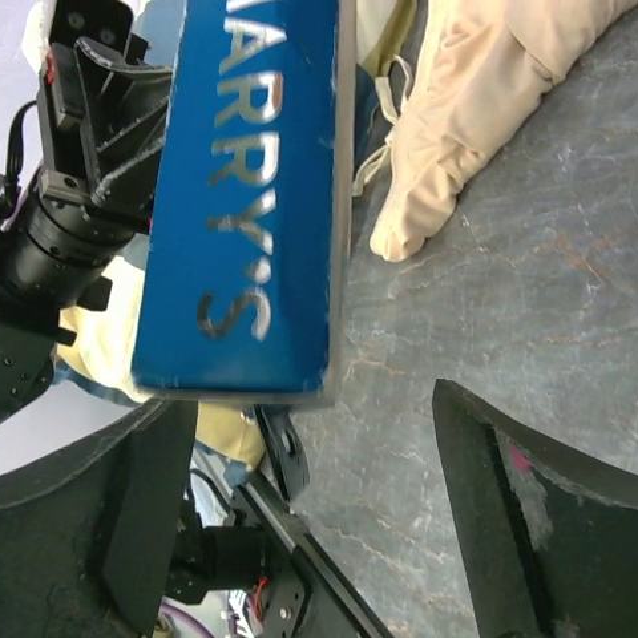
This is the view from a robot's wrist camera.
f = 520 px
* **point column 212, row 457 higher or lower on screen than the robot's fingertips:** lower
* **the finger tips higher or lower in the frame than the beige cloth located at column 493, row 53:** lower
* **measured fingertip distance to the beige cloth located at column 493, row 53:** 0.333 meters
